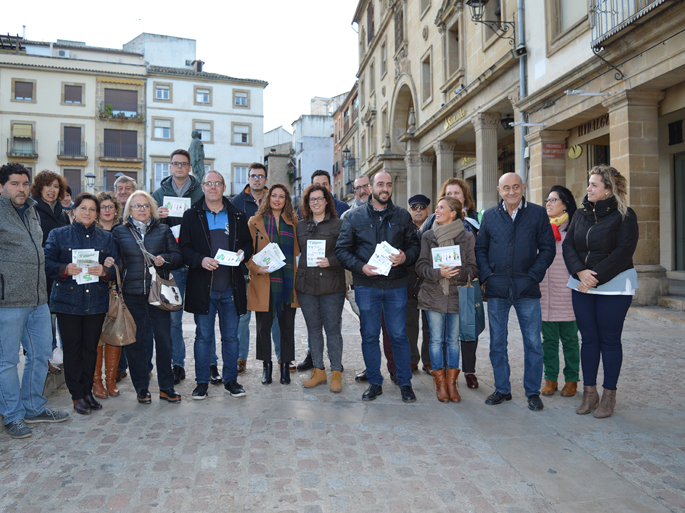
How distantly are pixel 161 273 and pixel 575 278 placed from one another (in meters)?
3.75

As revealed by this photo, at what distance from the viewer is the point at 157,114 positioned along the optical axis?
39.5 meters

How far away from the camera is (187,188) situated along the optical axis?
5.96 m

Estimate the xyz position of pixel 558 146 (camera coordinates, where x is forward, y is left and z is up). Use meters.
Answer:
(12.69, -5.35, 2.74)

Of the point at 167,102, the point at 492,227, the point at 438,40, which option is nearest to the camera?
the point at 492,227

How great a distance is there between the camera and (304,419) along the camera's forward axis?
422 cm

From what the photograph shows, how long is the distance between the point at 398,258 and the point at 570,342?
191 centimetres

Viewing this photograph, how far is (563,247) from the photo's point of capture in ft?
15.0

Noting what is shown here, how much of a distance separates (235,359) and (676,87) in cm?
1049

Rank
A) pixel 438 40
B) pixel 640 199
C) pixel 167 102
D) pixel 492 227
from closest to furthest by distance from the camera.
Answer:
1. pixel 492 227
2. pixel 640 199
3. pixel 438 40
4. pixel 167 102

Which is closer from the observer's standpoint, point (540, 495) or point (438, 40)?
point (540, 495)

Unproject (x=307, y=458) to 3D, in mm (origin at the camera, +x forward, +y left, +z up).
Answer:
(3456, 241, -1381)

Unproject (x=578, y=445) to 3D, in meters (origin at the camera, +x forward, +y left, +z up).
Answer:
(3.71, -1.71, -1.37)

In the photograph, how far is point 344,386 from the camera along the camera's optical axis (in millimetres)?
5295

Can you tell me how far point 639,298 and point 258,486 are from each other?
357 inches

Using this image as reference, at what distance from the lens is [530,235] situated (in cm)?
459

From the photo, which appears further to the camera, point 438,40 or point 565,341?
point 438,40

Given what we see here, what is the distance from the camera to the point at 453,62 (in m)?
18.1

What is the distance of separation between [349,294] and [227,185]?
1448 inches

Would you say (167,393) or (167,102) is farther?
(167,102)

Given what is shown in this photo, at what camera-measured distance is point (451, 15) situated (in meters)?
17.4

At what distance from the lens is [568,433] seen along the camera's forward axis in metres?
3.95

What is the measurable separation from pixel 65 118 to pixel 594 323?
41796 mm
